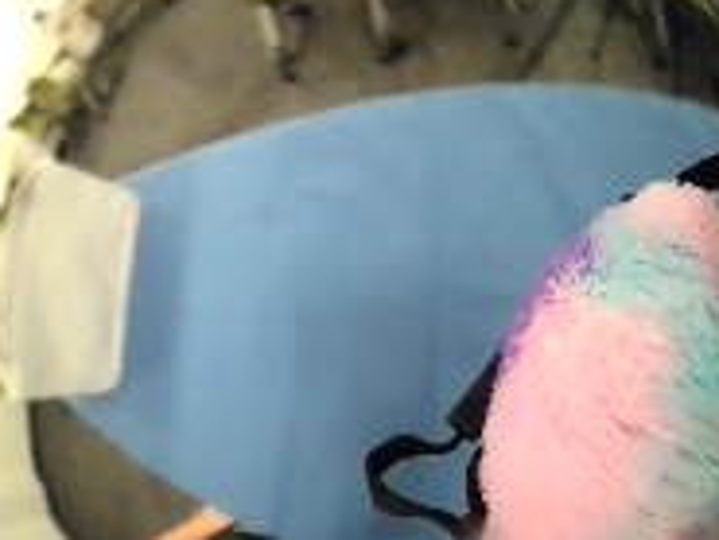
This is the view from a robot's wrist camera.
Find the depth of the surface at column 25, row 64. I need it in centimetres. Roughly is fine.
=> It's about 127 centimetres away.
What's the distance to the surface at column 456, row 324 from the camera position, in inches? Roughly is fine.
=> The camera is 10 inches from the surface at column 456, row 324.
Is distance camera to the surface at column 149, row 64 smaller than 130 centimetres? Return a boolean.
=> false
